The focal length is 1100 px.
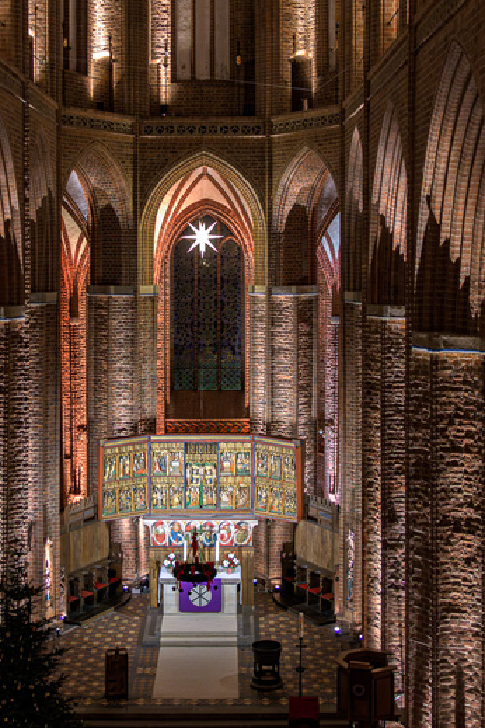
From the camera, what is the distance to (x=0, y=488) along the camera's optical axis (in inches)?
602

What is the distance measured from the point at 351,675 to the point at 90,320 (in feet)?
31.9

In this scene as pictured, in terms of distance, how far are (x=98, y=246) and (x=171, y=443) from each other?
197 inches

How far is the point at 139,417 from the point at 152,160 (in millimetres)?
5171

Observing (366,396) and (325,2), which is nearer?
(366,396)

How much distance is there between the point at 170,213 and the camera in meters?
23.2

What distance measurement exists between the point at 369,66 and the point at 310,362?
757cm

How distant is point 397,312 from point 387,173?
1.98 metres

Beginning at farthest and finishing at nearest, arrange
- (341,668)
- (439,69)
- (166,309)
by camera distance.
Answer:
(166,309)
(341,668)
(439,69)

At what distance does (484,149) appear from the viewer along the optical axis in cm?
1000

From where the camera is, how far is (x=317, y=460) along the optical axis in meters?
22.5

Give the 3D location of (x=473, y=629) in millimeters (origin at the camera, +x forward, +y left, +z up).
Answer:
(11421, -2255, -2567)

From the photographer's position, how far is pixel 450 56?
995cm

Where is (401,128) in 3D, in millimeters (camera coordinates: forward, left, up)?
(13102, -1911, 2819)

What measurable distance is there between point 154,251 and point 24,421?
6538mm

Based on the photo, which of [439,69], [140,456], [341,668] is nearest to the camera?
[439,69]

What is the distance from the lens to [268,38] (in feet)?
71.5

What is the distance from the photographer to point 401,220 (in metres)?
14.6

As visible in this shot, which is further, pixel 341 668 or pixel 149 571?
pixel 149 571

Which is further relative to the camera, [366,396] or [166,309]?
[166,309]

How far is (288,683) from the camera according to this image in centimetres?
1742

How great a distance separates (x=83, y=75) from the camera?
2155 centimetres

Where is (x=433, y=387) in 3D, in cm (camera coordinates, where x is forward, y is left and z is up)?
(1135, -192, -22)
